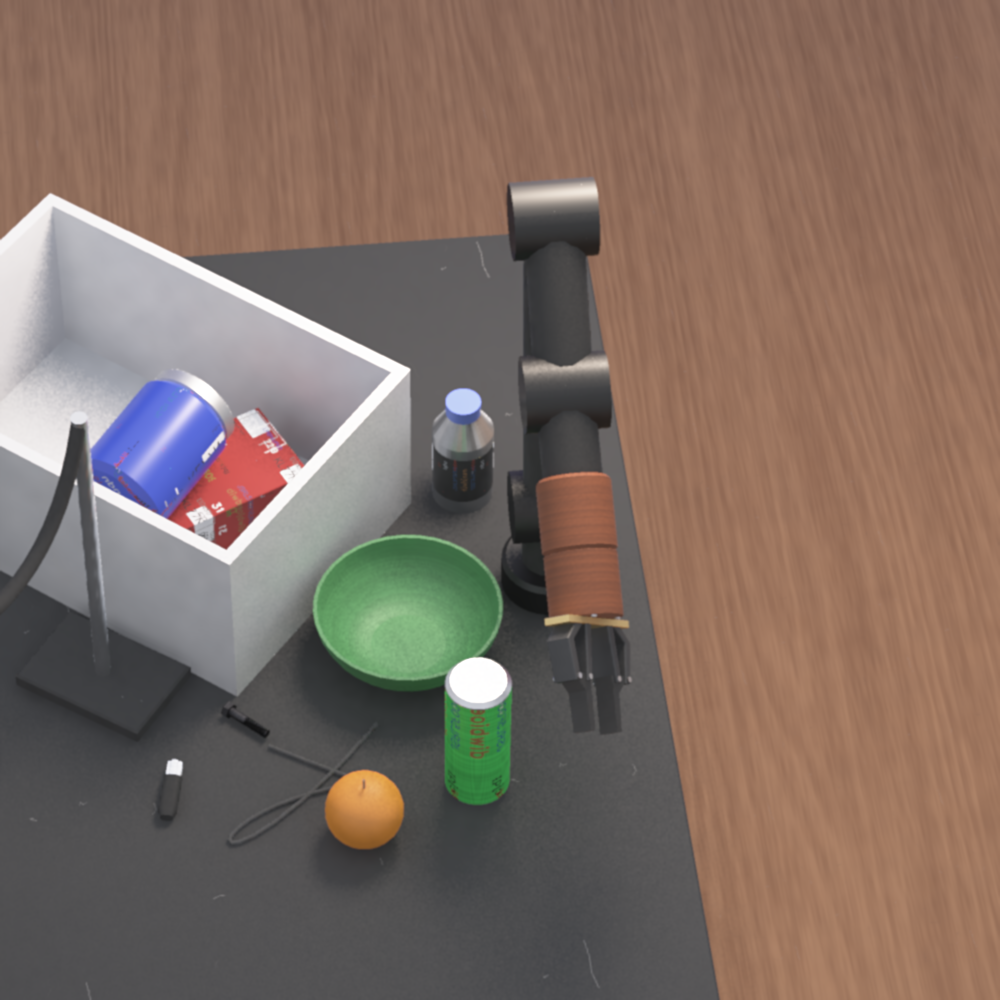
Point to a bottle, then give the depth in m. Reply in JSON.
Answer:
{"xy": [462, 454], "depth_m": 3.465}

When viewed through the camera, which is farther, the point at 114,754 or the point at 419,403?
the point at 419,403

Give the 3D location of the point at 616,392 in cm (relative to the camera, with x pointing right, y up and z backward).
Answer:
(13.1, 12.1, -455.8)

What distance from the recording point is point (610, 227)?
4732 mm

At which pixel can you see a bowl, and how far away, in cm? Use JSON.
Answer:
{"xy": [407, 611], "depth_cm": 344.2}

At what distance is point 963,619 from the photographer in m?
4.34

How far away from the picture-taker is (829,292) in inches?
183.72

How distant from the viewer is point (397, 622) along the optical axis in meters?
3.43

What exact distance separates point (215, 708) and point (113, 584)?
0.13 metres

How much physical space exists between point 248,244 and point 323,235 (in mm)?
88

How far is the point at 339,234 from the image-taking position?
4.72 meters

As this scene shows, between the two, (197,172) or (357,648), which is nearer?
(357,648)

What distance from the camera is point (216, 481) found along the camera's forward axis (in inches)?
136.11

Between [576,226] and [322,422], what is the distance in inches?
16.67

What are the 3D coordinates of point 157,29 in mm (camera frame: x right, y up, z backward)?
(-420, 577, -4951)

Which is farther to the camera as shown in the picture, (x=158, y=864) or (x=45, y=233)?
(x=45, y=233)

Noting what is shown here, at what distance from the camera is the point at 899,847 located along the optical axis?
4140 mm

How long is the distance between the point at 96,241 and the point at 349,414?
0.898 feet

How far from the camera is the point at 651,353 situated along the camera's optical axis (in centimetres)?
459.8
